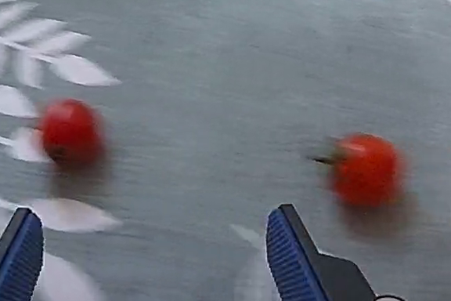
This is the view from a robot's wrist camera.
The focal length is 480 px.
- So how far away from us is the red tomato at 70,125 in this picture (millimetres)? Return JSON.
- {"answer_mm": 195}
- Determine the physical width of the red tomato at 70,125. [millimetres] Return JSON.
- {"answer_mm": 24}
